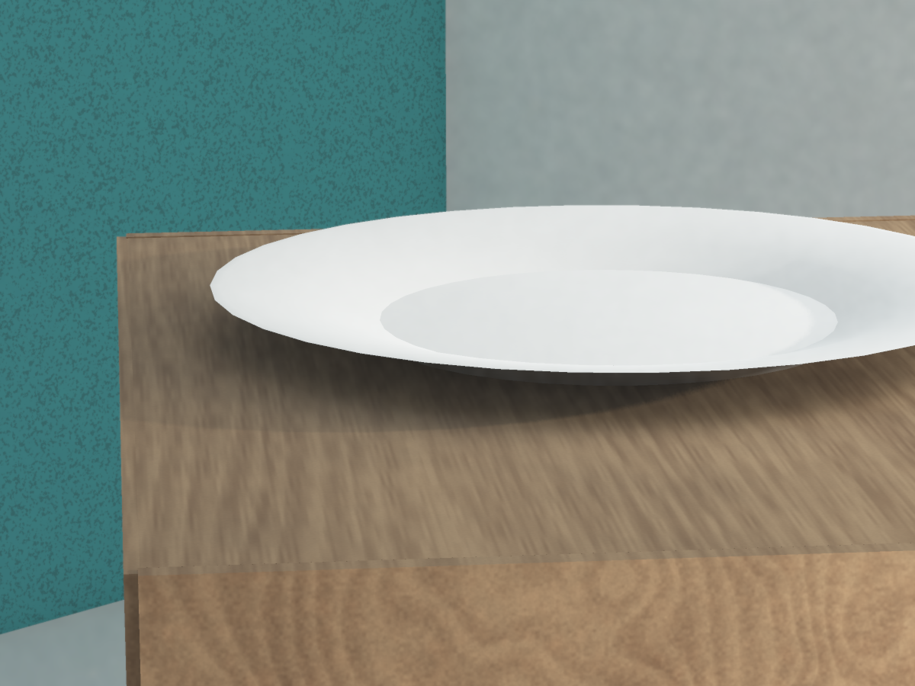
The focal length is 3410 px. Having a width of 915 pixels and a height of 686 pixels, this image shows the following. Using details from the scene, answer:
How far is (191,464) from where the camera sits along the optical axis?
3.040 feet

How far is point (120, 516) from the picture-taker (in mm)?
4751

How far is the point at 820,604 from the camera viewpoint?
33.22 inches

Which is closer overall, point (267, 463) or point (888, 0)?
point (267, 463)

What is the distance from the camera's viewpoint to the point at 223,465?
0.93 m

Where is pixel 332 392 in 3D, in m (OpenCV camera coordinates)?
(-0.037, 0.015, 1.006)

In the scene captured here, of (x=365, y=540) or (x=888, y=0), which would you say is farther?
(x=888, y=0)

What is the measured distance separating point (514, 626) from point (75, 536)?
3904 mm

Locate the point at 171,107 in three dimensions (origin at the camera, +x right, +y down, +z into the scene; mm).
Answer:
(-395, -324, 4700)

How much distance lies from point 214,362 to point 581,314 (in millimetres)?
123

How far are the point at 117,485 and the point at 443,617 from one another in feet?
12.91

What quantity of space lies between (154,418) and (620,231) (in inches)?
10.13

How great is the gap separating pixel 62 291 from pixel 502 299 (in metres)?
3.54

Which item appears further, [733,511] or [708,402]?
[708,402]

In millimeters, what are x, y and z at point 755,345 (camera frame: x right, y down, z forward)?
(91, 1, 1045)

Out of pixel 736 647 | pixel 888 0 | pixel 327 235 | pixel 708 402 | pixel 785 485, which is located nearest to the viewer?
pixel 736 647

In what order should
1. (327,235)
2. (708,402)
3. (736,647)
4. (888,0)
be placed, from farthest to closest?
(888,0)
(327,235)
(708,402)
(736,647)

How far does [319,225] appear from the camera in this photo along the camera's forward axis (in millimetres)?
4939

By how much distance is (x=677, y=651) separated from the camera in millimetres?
843

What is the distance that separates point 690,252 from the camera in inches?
45.74

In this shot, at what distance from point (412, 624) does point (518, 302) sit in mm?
285

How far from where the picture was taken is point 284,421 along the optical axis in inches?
38.29

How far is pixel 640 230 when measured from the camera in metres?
1.18
